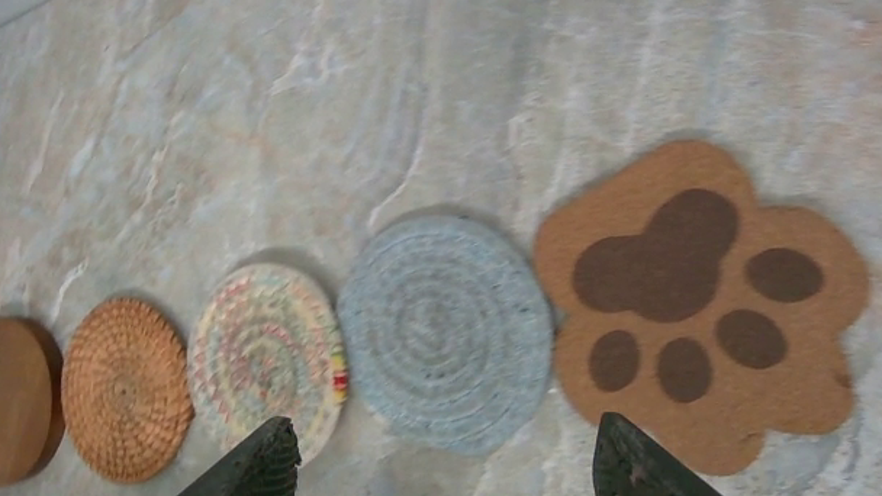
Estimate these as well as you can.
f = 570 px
Q: Give me the side offset to the multicoloured coaster at 264,345, measured from the fingertips. (Unit: centimetres) Answer in a sentence.
A: The left/right gap between the gripper fingers and the multicoloured coaster at 264,345 measures 9.1 centimeters left.
Q: Give me the side offset to the paw coaster at 710,302, measured from the fingertips. (Unit: centimetres) Answer in a sentence.
A: The left/right gap between the gripper fingers and the paw coaster at 710,302 measures 10.2 centimeters right.
Q: distance from fingertips to the blue-grey coaster at 443,306 (centimetres)? Answer in a sentence.
A: Measured at the fingertips, my distance to the blue-grey coaster at 443,306 is 16.3 centimeters.
Q: Give me the depth of the paw coaster at 710,302. (Unit: centimetres) Answer in a sentence.
A: From where the picture was taken, the paw coaster at 710,302 is about 21.6 centimeters away.
Q: How far forward must the end effector still travel before its fingertips come level with the multicoloured coaster at 264,345 (centimetres)? Answer in a sentence.
A: The forward distance from the fingertips along the approach axis to the multicoloured coaster at 264,345 is 16.8 centimeters.
